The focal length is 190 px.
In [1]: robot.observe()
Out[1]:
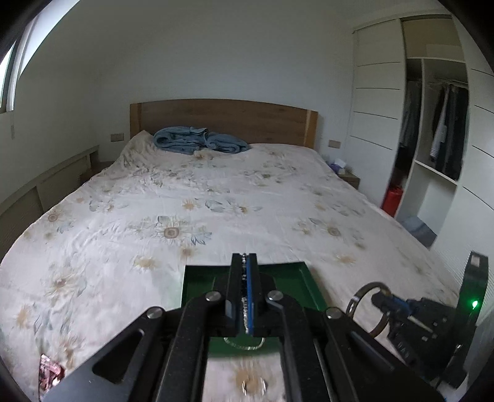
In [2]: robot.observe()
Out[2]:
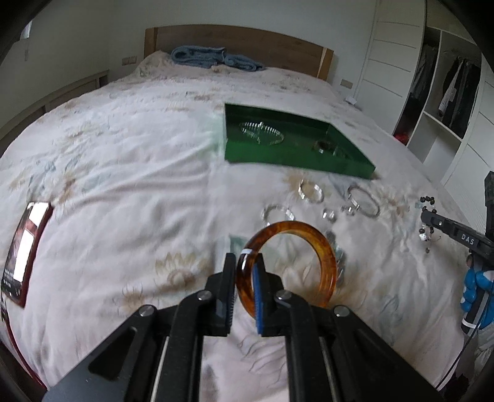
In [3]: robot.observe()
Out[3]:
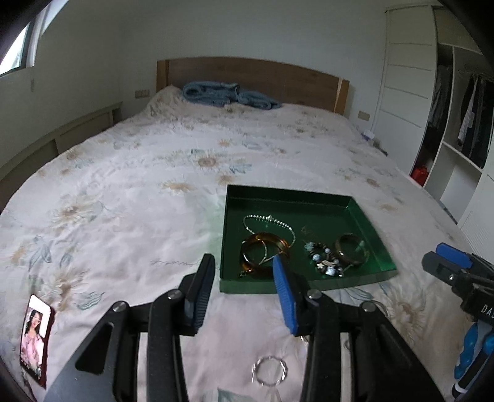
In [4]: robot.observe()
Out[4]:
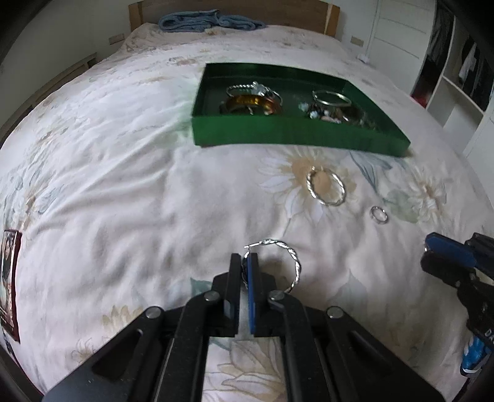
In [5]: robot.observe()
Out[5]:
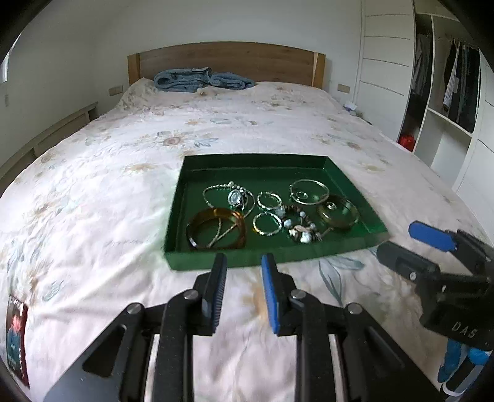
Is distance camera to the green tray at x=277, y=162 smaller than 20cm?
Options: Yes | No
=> No
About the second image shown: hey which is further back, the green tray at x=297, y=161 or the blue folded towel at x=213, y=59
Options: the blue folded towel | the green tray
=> the blue folded towel
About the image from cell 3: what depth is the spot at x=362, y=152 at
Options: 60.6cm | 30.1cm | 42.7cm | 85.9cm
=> 85.9cm
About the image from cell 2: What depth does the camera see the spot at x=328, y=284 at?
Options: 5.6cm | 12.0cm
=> 12.0cm
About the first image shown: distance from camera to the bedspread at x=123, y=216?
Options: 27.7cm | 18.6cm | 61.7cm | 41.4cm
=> 61.7cm
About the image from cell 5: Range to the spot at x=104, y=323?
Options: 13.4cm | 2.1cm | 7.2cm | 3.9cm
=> 13.4cm
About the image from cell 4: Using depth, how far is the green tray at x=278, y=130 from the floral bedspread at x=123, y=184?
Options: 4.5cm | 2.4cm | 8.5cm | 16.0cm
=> 16.0cm
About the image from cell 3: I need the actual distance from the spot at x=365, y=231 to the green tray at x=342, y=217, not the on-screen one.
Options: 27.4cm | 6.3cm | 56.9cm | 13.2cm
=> 6.3cm
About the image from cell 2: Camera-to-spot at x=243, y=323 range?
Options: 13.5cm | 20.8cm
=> 13.5cm
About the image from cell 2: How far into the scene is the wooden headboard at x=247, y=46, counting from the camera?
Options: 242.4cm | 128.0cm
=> 128.0cm
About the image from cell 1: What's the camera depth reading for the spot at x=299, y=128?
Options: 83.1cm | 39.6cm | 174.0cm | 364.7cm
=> 174.0cm
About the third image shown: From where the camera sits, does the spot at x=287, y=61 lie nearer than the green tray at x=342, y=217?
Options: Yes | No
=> No
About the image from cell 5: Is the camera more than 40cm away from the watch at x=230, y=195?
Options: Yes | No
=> No
